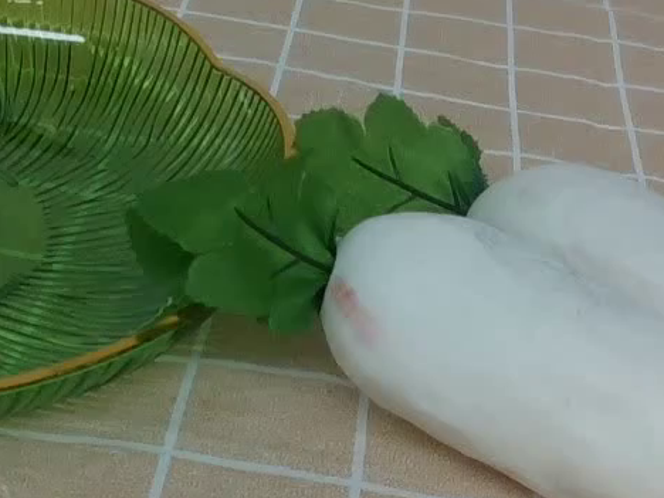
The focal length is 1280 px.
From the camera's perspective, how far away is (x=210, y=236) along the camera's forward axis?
34.9cm

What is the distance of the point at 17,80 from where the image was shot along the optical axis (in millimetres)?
441

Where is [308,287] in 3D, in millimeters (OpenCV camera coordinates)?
(-6, 10, 342)

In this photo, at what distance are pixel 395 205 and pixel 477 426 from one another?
69mm

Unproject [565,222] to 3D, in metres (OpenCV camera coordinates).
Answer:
(0.066, -0.008, 0.367)

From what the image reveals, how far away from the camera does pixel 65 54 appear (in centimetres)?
44.2

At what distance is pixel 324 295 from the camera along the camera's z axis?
34.2 cm

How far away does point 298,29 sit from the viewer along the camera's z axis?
1.826ft

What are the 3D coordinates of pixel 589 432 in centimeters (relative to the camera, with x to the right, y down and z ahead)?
(6.1, 4.4, 30.7)

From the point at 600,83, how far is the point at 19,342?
30.3 centimetres

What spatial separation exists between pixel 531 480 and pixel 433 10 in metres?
0.32

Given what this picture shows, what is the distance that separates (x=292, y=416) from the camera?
1.123 feet

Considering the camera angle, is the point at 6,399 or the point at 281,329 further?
the point at 281,329

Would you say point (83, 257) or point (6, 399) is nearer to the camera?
point (6, 399)

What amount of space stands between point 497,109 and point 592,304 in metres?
0.21

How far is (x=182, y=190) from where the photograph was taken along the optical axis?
0.36 meters

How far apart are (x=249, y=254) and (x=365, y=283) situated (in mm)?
37

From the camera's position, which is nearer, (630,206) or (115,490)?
(115,490)

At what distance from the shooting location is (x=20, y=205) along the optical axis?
408 mm

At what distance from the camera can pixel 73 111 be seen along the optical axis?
439 millimetres

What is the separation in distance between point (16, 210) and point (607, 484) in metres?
0.20
